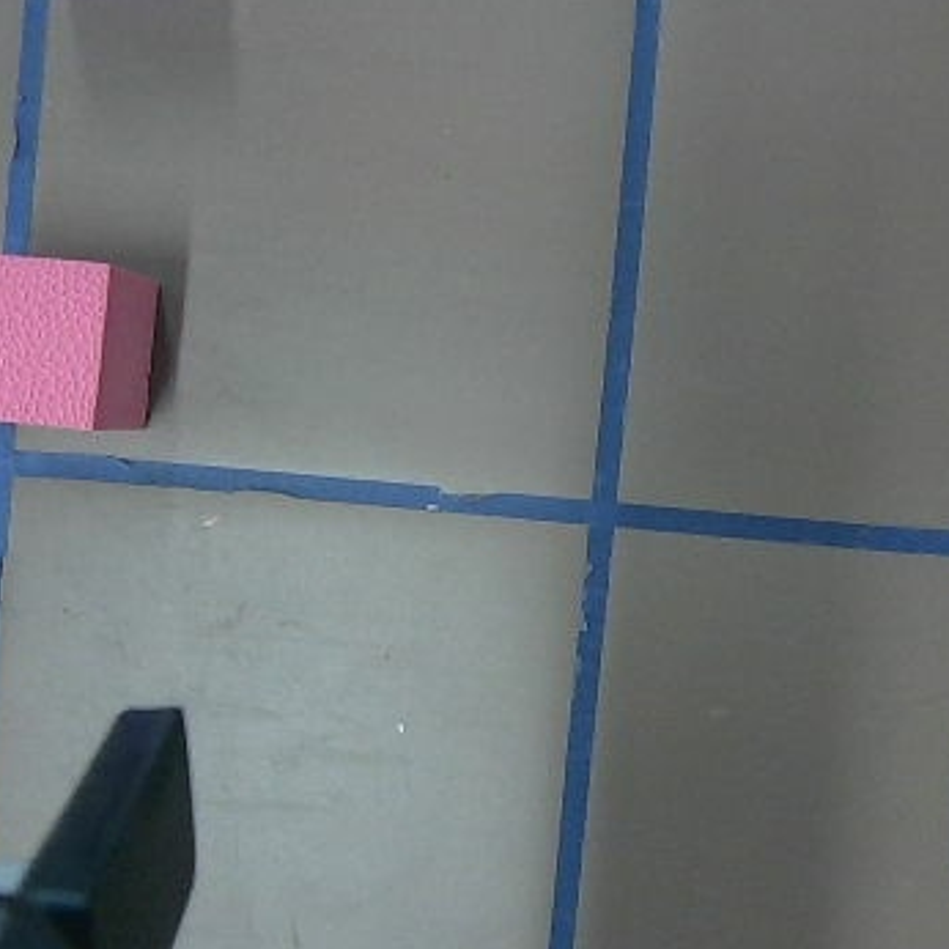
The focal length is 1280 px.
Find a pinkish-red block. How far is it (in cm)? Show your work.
Pixel: (39, 341)
Edges: (37, 422), (52, 258)
Size in pixels = √((52 − 37)² + (422 − 258)²) = 165 px
Actual size ≈ 5.8 cm
Depth = focal length × actual size / size in pixels = 1280 × 5.8 / 165 = 45.0 cm
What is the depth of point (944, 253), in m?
0.489
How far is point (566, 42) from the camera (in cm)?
49.5
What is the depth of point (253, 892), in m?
0.509
